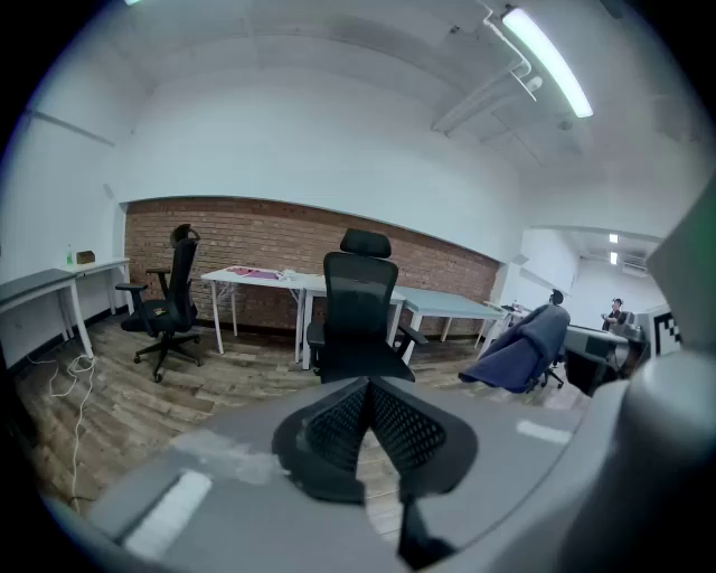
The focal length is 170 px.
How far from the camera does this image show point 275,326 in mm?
1732

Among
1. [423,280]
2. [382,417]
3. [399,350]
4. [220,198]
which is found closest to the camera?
[382,417]

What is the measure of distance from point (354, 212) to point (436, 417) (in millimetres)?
1689

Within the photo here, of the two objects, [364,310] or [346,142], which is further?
[346,142]

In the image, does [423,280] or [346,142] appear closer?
[346,142]

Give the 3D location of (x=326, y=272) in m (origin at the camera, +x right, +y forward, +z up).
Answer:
(-0.238, 1.020, 0.140)

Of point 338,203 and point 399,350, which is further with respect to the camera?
point 338,203

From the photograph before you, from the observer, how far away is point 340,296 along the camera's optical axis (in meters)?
1.049

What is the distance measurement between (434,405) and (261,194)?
1801 mm

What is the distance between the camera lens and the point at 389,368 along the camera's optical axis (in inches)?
34.92

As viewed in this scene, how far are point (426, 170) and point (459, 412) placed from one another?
2156 mm

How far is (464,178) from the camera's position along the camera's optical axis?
167.2cm

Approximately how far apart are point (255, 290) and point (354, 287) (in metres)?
1.180

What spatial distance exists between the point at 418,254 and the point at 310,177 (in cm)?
143.0

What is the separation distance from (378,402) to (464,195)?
243.8cm

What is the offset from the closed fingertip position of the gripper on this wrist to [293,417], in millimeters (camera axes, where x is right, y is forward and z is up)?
(-42, -44, -5)

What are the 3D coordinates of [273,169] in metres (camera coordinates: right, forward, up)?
(-0.819, 1.201, 1.133)

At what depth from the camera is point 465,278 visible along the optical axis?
2.234 metres

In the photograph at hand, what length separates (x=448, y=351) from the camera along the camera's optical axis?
2087 millimetres

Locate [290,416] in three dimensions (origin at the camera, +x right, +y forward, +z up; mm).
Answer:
(-36, 67, -59)

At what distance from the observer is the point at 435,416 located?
62 millimetres

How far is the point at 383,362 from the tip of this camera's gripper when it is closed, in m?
0.902

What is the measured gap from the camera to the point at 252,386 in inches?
40.16

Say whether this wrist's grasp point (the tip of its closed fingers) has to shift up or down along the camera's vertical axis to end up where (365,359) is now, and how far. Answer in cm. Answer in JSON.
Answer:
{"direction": "down", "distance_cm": 32.0}

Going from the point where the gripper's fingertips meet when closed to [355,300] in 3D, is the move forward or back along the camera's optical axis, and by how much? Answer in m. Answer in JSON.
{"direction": "forward", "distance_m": 0.970}

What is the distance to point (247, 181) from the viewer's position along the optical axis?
1173 millimetres

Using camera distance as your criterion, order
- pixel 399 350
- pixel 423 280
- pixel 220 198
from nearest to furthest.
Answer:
pixel 399 350 → pixel 220 198 → pixel 423 280
